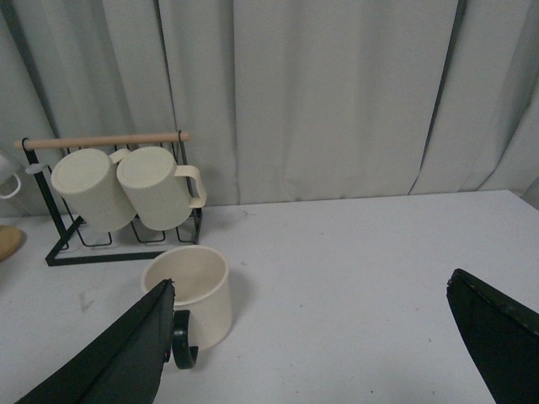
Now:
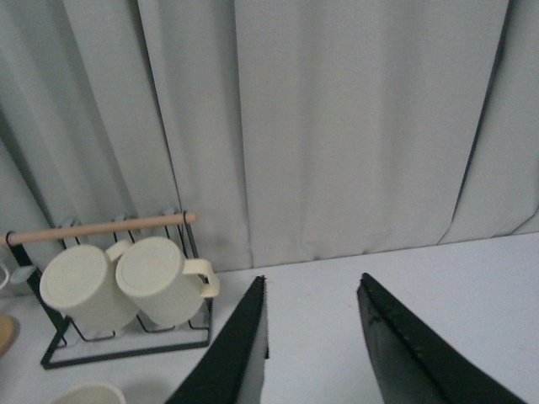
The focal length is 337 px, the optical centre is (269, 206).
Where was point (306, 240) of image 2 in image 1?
[286, 179]
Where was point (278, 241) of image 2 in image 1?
[260, 178]
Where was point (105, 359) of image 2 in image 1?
[102, 261]
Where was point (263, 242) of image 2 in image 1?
[247, 177]
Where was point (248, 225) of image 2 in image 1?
[235, 159]
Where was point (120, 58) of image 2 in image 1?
out of view
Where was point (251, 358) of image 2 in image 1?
on the gripper
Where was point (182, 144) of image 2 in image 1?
[182, 74]
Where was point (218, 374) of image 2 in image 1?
on the gripper
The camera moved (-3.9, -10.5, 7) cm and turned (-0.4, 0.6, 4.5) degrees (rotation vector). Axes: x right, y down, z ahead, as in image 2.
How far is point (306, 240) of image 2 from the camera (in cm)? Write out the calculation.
In image 1: (286, 179)
Lens distortion: small
Corrected for the turn = (286, 179) rotated by (0.4, -0.6, -4.5) degrees = (280, 176)
Shift in y = 176 - 240 = -64 px
Pixels from centre = 176 - 206 = -30 px
Depth = (focal length * move down - pixels from centre * move ahead) / shift = (337 * (-10.5) - (-30) * 7) / (-64) = (-3538.5 - (-210)) / (-64) = -3328.5 / (-64) = 52.0 cm
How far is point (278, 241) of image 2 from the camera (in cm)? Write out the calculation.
In image 1: (260, 178)
Lens distortion: small
Corrected for the turn = (260, 178) rotated by (0.4, -0.6, -4.5) degrees = (254, 177)
Shift in y = 177 - 241 = -64 px
Pixels from centre = 177 - 206 = -29 px
Depth = (focal length * move down - pixels from centre * move ahead) / shift = (337 * (-10.5) - (-29) * 7) / (-64) = (-3538.5 - (-203)) / (-64) = -3335.5 / (-64) = 52.1 cm
